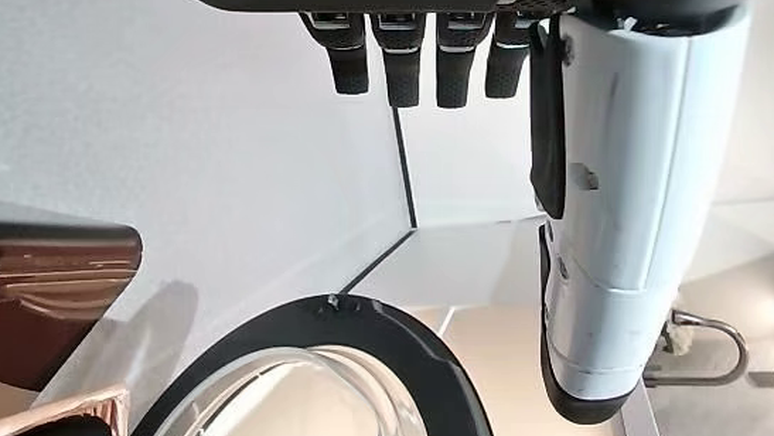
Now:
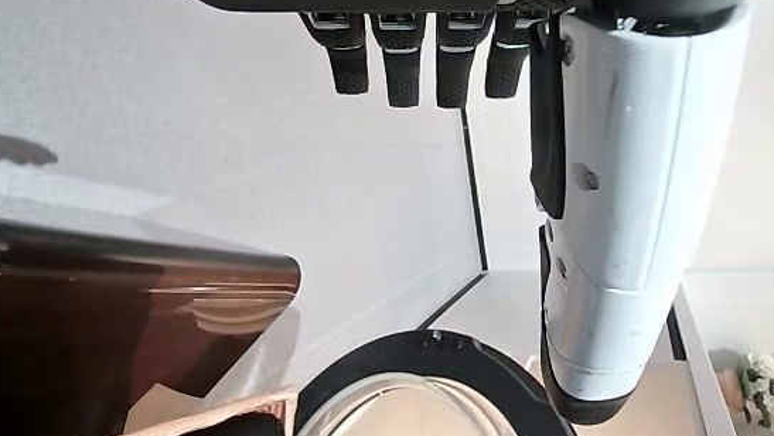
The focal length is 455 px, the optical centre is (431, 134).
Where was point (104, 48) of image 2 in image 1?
out of view
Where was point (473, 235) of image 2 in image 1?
[401, 192]
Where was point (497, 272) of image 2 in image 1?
[427, 229]
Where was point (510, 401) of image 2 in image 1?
[408, 364]
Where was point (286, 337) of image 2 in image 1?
[178, 315]
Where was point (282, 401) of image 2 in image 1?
[110, 400]
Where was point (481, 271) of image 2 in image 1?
[410, 228]
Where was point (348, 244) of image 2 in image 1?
[254, 210]
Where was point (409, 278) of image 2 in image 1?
[328, 241]
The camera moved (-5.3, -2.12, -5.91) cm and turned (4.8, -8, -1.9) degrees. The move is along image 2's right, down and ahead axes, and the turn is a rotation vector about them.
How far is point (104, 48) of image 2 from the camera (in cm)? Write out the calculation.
Same point in image 1: out of view, so can't triangulate
Depth ≈ 61.5 cm
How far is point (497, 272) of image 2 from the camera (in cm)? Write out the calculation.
Same point in image 1: (427, 229)
Lens distortion: small
With the camera's turn undone = (427, 229) rotated by (-4.8, 8, 1.9) degrees = (488, 271)
Parallax in x = 488 − 497 = -9 px, too small to triangulate
Depth ≈ 170.6 cm
